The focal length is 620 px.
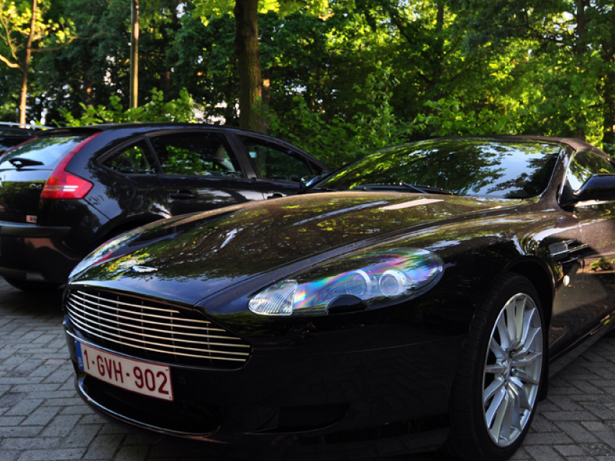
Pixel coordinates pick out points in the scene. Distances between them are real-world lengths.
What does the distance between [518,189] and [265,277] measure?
1707 millimetres

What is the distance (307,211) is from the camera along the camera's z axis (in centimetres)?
307

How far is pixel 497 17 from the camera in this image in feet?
70.9

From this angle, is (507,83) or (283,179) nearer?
(283,179)

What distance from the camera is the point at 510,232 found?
2.68m

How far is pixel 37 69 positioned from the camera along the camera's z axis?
100 feet

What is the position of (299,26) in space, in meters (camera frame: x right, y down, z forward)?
(-0.28, -7.75, 23.90)

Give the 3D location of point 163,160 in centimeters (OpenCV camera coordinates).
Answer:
(-117, -57, 519)

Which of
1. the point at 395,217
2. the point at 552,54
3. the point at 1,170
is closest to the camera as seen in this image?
the point at 395,217

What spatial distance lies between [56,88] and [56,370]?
31420mm

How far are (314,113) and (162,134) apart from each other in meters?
3.91

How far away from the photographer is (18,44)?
89.9ft

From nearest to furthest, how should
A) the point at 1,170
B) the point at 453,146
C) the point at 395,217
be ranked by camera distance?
the point at 395,217 → the point at 453,146 → the point at 1,170

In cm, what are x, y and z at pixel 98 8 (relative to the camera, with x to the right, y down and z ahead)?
(-912, -971, 2812)

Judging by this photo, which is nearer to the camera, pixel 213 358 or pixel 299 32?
pixel 213 358

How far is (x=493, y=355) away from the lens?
8.09 feet

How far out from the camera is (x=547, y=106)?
2046cm

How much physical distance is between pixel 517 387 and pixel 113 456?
68.5 inches

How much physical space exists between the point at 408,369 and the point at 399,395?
95 mm

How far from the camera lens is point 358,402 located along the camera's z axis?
2093 mm

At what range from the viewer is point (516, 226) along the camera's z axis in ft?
9.09

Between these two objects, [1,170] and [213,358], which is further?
[1,170]

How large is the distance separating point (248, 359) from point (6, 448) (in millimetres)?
1353
